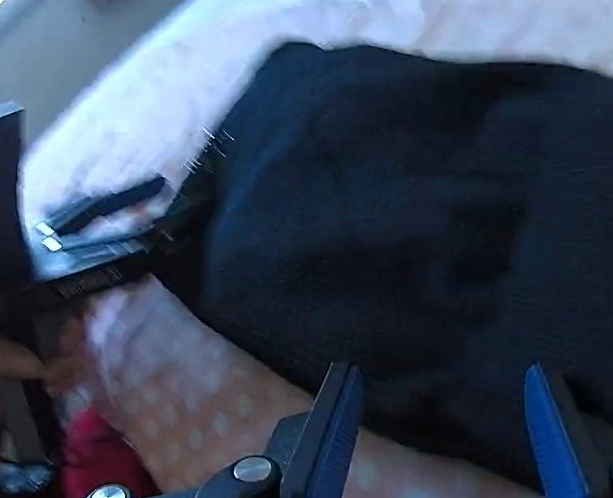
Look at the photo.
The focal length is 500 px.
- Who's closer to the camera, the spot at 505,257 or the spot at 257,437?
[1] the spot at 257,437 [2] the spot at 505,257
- 2
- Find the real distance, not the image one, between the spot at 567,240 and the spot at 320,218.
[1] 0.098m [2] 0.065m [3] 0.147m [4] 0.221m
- 1
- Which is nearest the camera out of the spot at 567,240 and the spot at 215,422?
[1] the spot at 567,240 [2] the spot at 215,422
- 1
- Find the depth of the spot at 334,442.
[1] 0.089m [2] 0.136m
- 1
